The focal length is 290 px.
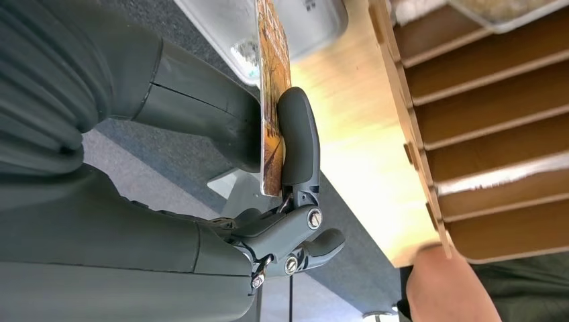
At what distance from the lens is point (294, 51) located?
192 millimetres

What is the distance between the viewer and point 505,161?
0.151 m

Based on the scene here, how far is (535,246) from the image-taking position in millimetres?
160

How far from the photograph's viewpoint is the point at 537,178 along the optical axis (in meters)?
0.154

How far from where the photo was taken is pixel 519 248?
0.542 feet

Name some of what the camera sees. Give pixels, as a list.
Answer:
- postcard (268,26)

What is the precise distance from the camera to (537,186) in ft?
0.501

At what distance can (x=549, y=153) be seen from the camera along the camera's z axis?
0.142 meters
